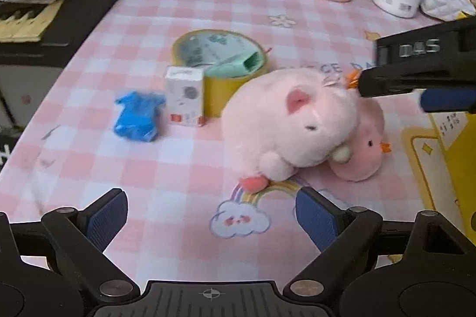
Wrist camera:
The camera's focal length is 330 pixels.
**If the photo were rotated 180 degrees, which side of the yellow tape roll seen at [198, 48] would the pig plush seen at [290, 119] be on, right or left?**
Left

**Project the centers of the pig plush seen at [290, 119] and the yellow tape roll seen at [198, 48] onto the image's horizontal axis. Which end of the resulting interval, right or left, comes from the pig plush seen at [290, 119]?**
Right

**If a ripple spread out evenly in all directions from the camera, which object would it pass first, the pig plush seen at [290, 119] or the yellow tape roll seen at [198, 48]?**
The pig plush

